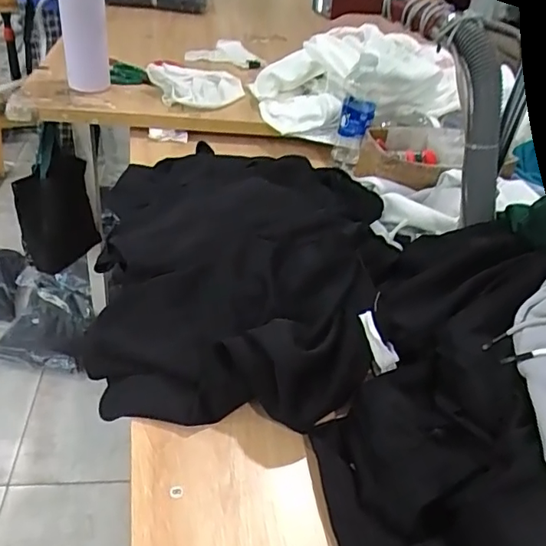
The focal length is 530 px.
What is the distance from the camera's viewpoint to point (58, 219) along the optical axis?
130.0cm

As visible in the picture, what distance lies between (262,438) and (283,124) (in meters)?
0.703

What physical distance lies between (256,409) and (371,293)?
0.611 feet

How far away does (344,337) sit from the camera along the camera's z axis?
1.862 feet

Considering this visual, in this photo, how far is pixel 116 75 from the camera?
48.85 inches

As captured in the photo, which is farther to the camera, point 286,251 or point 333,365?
point 286,251

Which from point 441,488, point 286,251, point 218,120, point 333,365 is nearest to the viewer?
point 441,488

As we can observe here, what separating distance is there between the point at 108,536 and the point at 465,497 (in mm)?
974

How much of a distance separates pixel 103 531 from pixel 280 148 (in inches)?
35.60

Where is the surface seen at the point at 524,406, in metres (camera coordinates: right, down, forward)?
(0.209, 0.110, 0.441)

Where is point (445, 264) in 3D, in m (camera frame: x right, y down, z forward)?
(0.214, -0.010, 0.659)

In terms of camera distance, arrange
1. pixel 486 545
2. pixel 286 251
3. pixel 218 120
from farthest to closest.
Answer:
pixel 218 120 > pixel 286 251 > pixel 486 545

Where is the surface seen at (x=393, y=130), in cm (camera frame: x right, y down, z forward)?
(22.2, -26.2, 97.7)

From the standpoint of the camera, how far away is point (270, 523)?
46.4 cm

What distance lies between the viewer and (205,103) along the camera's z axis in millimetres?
1118

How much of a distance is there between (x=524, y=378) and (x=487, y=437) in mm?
60

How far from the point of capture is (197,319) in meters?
0.613

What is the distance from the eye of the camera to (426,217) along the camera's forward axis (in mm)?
808

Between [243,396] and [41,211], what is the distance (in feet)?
3.055

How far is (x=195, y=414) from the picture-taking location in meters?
0.533

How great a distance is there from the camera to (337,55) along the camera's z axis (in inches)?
44.35

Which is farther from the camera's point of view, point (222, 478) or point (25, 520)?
point (25, 520)

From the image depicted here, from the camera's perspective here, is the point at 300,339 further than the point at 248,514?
Yes
